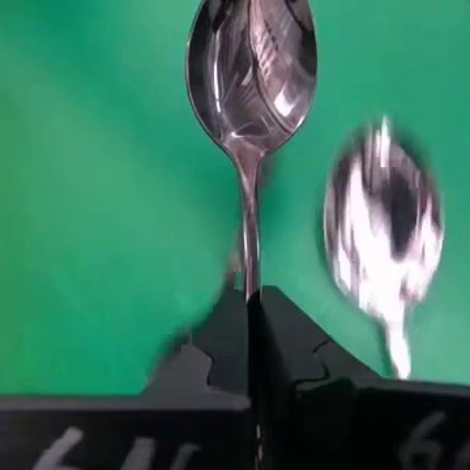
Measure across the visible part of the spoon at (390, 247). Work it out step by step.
Physical size ≈ 4.1 cm
Edges: (327, 254), (441, 243)
Size in pixels = √((441 - 327)² + (254 - 243)²) = 115 px
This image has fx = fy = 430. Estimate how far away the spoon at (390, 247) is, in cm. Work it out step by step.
Depth = focal length · physical size / size in pixels = 430 · 4.1 / 115 = 15.3 cm
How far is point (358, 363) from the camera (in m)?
0.07
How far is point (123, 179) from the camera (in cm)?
20.2
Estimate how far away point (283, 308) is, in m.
0.09
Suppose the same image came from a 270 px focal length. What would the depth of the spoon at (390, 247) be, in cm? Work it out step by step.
Depth = focal length · physical size / size in pixels = 270 · 4.1 / 115 = 9.6 cm
